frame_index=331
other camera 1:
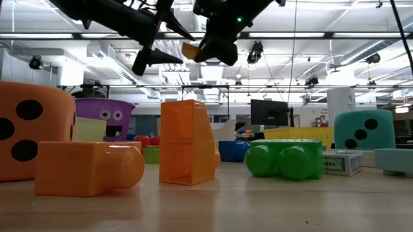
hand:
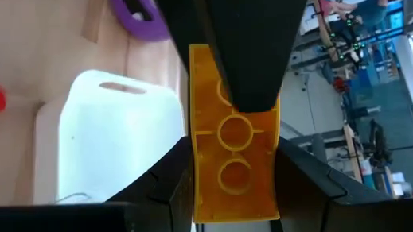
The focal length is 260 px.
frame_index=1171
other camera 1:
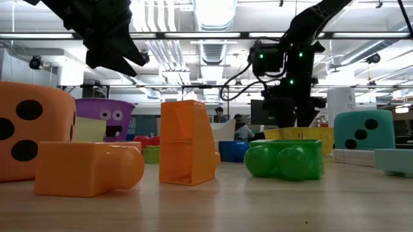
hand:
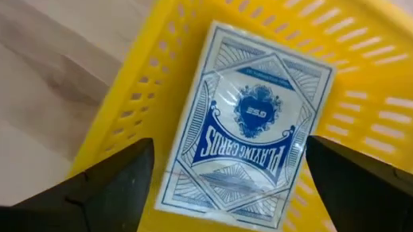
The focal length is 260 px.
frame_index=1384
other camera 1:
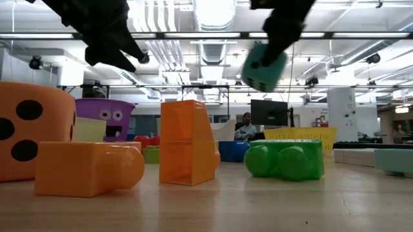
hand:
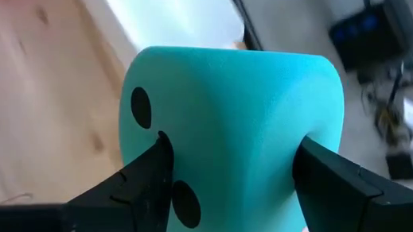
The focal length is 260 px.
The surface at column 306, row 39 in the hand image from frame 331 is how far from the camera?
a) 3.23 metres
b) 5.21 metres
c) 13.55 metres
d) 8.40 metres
a
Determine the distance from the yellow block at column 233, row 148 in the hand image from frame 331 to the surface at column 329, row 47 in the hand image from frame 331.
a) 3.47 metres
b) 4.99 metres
a
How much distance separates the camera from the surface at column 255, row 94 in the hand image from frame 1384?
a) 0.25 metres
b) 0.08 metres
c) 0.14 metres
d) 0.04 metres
b
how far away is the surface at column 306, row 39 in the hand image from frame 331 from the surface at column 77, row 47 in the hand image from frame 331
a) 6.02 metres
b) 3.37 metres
b
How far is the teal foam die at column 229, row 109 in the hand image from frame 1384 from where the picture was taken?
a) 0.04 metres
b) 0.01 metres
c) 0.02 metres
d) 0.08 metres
d
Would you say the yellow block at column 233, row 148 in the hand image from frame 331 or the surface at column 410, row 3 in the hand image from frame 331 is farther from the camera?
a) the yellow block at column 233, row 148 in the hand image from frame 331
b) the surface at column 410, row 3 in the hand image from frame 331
b
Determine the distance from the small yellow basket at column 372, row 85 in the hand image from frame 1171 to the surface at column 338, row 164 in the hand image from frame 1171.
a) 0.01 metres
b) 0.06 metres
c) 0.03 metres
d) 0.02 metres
b
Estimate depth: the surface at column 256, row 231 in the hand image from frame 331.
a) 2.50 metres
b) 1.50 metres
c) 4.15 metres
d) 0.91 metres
a
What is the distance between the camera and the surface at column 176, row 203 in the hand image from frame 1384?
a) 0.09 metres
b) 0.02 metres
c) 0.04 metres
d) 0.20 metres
a
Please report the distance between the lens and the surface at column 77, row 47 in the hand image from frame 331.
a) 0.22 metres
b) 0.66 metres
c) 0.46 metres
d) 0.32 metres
d
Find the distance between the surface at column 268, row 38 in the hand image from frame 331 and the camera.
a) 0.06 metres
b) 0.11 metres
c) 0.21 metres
a
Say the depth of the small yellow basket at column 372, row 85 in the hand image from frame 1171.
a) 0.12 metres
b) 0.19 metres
a
